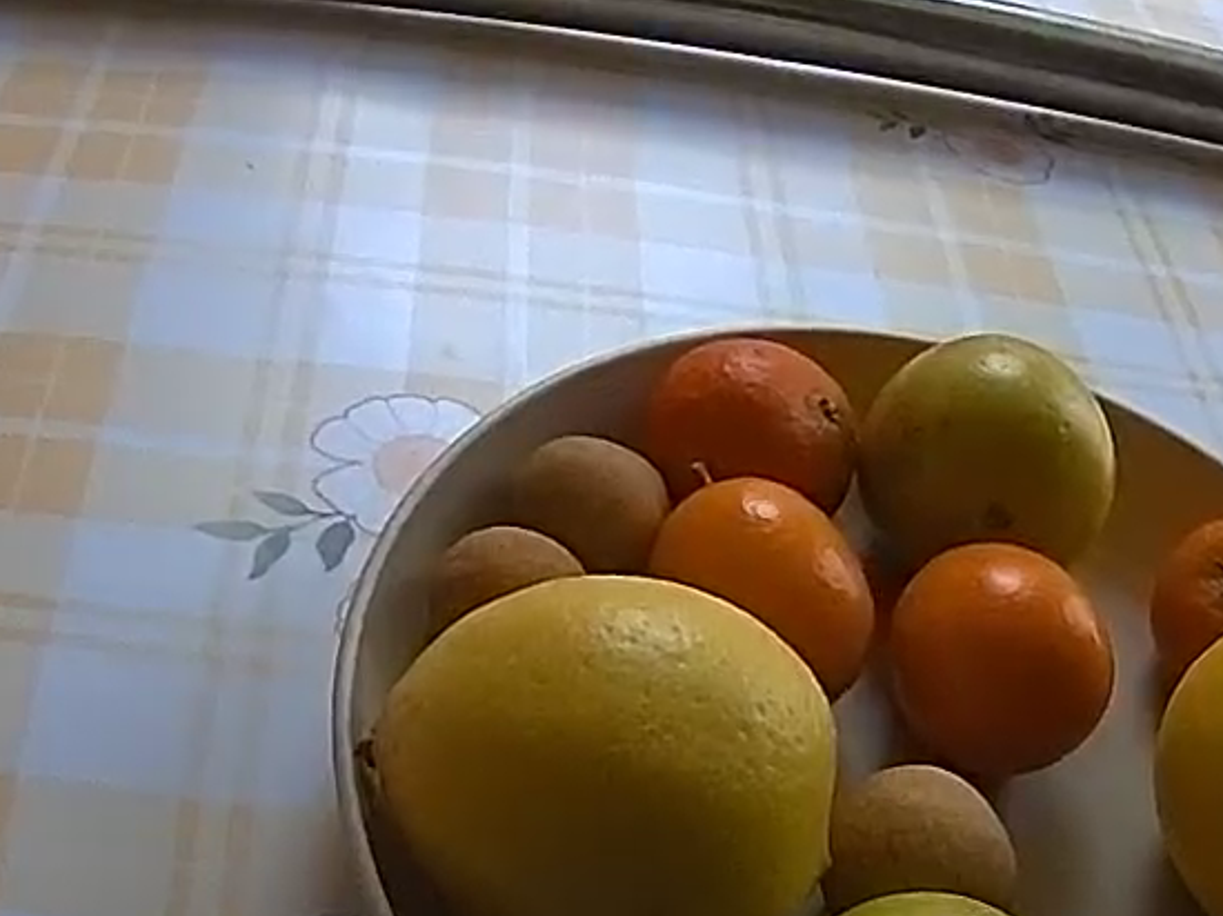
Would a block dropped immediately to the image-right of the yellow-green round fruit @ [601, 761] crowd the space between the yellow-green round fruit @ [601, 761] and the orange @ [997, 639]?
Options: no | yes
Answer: yes
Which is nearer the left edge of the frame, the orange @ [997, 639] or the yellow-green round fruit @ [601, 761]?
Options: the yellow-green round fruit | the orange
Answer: the yellow-green round fruit
